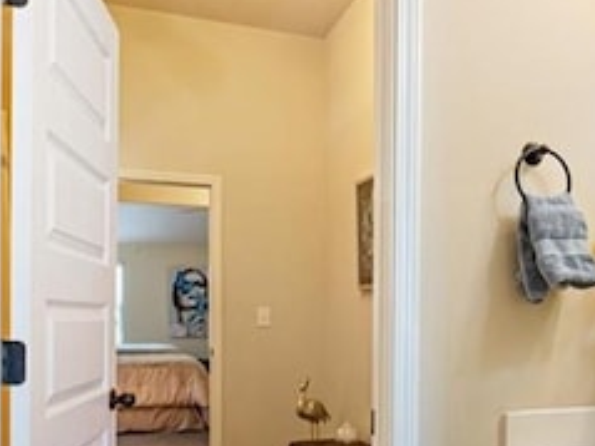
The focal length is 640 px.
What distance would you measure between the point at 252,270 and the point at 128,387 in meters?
2.07

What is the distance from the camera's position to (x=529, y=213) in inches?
58.1

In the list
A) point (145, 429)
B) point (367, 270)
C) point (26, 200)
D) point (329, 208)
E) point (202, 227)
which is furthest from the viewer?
point (202, 227)

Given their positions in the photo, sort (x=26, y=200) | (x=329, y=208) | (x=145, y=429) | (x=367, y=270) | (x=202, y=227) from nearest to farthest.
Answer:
(x=26, y=200), (x=367, y=270), (x=329, y=208), (x=145, y=429), (x=202, y=227)

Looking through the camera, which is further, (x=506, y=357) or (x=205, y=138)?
(x=205, y=138)

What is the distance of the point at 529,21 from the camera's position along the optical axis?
162 cm

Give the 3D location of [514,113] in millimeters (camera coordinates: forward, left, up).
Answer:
(1585, -548, 266)

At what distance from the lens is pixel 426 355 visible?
1439mm

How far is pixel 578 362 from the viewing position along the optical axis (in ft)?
5.04

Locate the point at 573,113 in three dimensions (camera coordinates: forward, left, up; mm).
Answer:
(1627, -723, 278)

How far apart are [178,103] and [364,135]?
1293 millimetres

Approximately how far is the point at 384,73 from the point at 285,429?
11.5 ft

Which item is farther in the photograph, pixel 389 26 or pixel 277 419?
pixel 277 419

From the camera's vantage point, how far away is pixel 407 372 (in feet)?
4.60

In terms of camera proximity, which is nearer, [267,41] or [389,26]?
[389,26]

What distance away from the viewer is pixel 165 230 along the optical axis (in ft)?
29.4

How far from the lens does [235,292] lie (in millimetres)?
4515

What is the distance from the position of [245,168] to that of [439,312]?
330 cm

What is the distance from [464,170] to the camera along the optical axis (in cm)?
153

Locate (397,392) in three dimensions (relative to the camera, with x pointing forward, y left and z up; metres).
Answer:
(1.39, -0.23, -0.39)

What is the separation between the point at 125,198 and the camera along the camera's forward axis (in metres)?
5.57

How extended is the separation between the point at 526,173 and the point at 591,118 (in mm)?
259

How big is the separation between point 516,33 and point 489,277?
0.61 meters
